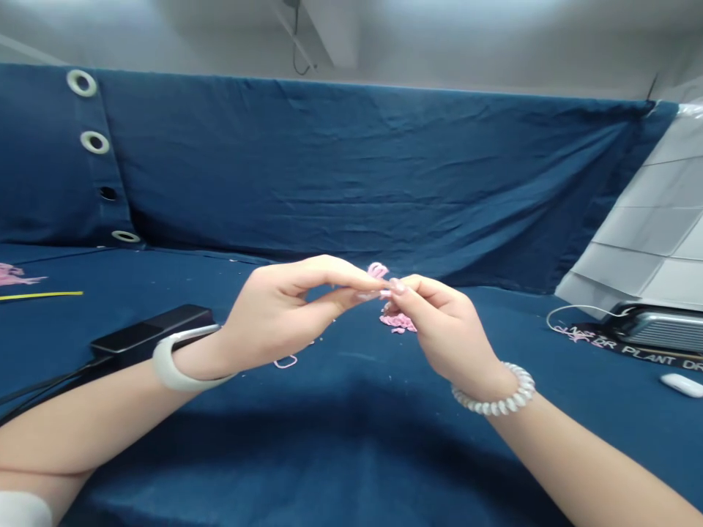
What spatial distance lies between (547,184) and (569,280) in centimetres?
41.3

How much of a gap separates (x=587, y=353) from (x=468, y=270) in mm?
396

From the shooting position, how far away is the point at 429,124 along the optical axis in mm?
532

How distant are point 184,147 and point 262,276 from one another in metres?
0.81

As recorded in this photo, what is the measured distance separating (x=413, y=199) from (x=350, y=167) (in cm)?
20.4

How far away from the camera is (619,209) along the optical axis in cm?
52.6

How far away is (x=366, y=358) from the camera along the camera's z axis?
372 millimetres

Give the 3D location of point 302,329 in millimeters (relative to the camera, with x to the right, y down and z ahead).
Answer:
(-28, 52, 139)

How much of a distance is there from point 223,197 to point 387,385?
0.77m

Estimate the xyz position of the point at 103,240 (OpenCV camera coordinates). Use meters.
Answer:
(-0.869, -0.109, 0.892)

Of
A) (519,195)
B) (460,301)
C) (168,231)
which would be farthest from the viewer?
(168,231)

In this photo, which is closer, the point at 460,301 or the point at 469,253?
the point at 460,301

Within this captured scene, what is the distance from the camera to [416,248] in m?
0.70

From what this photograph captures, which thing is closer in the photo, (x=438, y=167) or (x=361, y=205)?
(x=438, y=167)

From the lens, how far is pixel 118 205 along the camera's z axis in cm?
79.8

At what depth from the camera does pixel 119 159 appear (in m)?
0.73

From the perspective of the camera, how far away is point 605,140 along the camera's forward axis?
1.593ft

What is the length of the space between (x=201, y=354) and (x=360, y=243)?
60.7 centimetres

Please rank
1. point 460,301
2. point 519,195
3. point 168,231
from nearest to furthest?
point 460,301 < point 519,195 < point 168,231

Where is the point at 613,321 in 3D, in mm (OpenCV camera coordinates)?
(578, 169, 460)

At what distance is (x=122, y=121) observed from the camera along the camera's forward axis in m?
0.68

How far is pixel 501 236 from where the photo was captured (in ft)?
2.05

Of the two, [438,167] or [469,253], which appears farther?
[469,253]
